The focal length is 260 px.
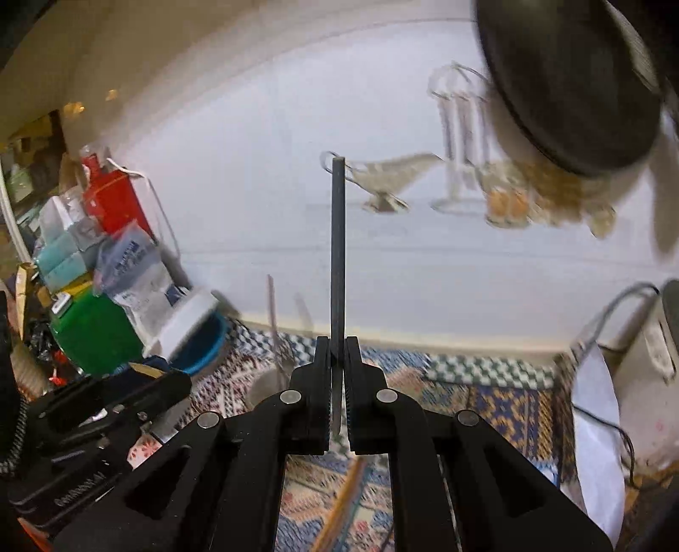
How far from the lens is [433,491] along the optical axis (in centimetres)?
4.0

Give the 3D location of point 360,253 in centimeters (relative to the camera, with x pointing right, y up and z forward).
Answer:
(3.7, 3.5, 34.2)

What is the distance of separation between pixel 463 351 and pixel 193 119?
539 mm

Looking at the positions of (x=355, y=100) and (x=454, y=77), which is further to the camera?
(x=355, y=100)

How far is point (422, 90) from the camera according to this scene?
7.61 inches

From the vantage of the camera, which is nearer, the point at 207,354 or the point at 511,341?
the point at 511,341

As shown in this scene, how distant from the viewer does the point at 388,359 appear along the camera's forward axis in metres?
0.404

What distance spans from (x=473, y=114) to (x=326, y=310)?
1.161 ft

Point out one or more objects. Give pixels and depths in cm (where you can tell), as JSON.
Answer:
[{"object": "white appliance", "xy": [649, 347]}, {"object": "dark round pan", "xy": [569, 85]}, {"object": "silver gravy boat", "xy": [390, 178], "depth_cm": 26.6}, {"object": "glass stand", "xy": [463, 148]}, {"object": "thin dark grey stick", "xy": [338, 254]}]

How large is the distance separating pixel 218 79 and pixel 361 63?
188mm

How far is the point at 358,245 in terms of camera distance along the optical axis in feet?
1.101

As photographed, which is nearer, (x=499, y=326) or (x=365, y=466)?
(x=365, y=466)

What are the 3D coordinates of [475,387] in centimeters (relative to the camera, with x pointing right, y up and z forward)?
(21.9, -16.4, 33.3)

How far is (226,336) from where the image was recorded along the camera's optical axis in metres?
0.532

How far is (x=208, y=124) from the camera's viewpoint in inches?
11.44

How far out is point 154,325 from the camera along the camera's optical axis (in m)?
0.386

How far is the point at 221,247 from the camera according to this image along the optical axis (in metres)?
0.436

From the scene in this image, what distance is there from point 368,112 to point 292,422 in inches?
10.68
